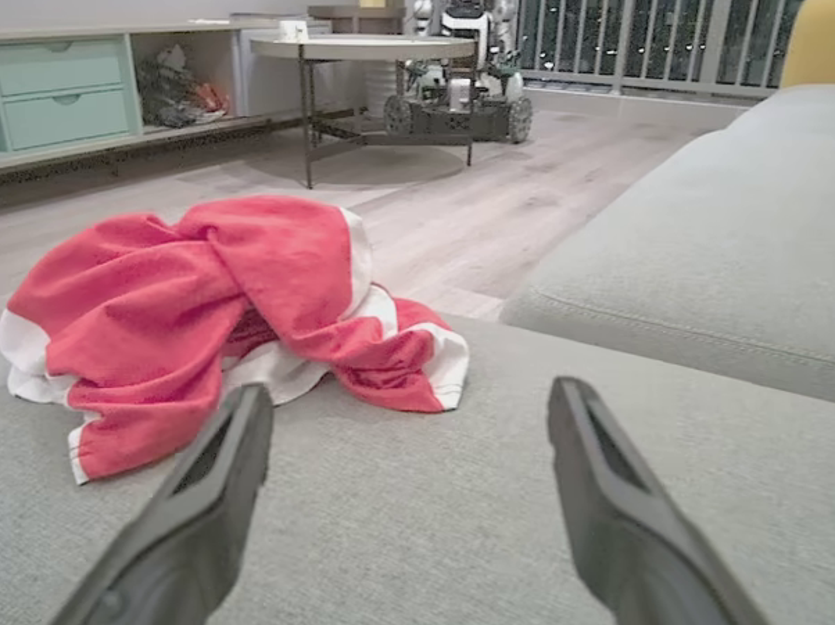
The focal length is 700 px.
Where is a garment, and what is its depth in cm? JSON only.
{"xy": [204, 305], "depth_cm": 39.0}
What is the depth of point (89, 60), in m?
2.133
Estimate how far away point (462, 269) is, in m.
1.635
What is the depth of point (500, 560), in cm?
28.2
